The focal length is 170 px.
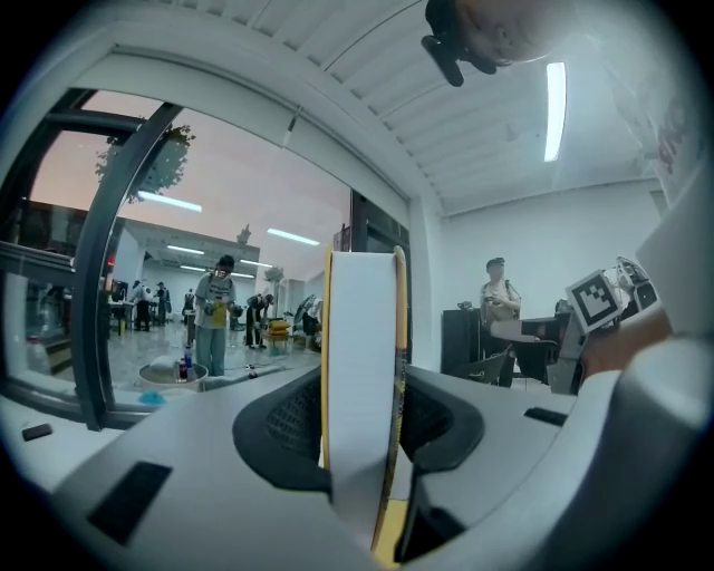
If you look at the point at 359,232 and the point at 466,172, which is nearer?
the point at 359,232

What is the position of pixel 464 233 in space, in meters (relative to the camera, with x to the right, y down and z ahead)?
(1.959, -0.854, 2.664)

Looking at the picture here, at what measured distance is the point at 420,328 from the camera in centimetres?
197.6

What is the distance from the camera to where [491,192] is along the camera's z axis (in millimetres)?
2256

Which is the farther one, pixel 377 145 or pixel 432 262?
pixel 432 262

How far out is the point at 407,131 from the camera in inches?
58.92

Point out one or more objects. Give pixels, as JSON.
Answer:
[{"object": "book", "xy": [364, 368]}]

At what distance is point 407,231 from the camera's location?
221.6 cm

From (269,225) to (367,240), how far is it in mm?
991

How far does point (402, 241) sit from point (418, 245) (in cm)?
24.5

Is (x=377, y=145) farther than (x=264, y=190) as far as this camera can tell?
Yes

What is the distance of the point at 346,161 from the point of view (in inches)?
55.11

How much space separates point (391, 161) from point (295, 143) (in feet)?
3.688

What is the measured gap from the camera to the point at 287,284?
110.3 cm

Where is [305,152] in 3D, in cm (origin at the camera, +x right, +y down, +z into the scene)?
(-37.9, -97.4, 106.3)

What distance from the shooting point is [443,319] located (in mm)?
2194

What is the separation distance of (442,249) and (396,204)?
3.884 feet

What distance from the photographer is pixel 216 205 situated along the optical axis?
78.0 centimetres
